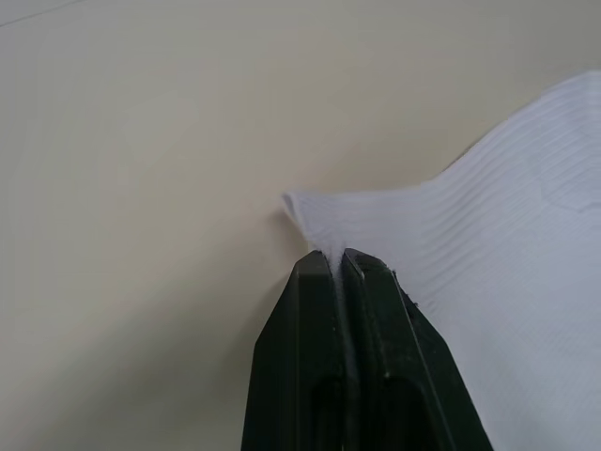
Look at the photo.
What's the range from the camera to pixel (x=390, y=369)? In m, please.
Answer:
Its depth is about 0.056 meters.
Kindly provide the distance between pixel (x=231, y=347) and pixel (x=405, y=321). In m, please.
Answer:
I get 0.052 meters.
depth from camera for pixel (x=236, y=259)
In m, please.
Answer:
Somewhere near 0.107 meters.
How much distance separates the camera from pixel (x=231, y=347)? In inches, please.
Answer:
It's 3.8 inches away.
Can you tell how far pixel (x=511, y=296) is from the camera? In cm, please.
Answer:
About 11.2 centimeters from the camera.
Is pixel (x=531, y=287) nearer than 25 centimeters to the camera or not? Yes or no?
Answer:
yes
